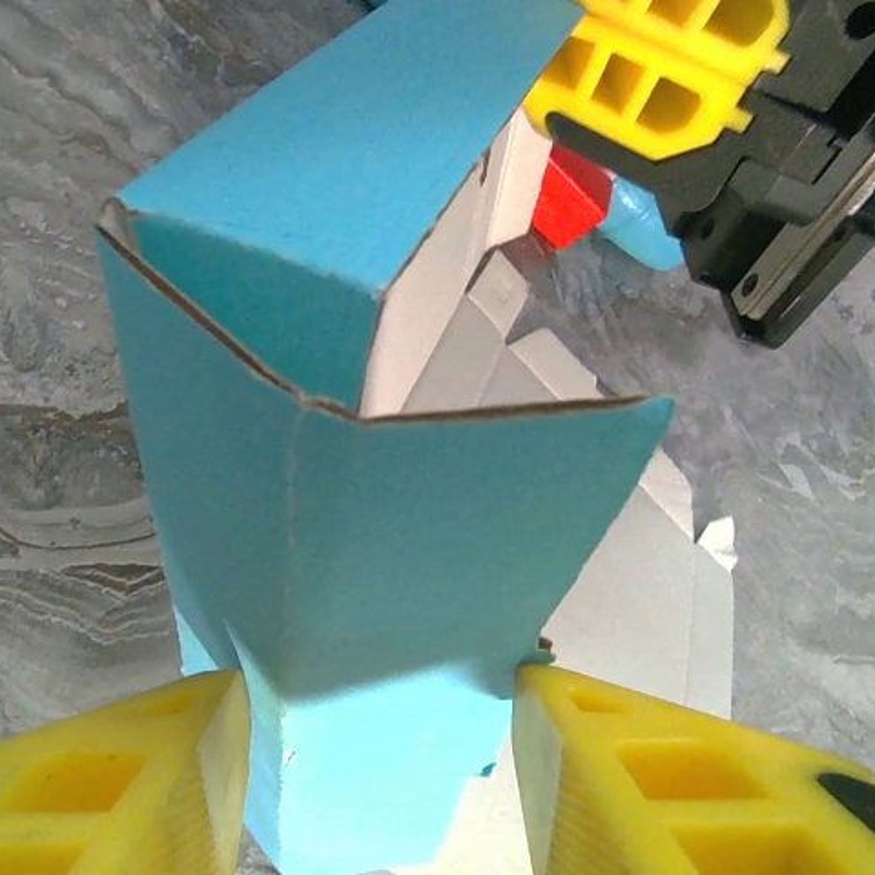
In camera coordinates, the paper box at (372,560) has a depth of seven centimetres.
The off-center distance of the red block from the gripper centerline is nine centimetres to the right.
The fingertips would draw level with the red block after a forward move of twenty-six centimetres.
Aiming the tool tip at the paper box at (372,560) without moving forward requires zero centimetres to the left and three centimetres up.
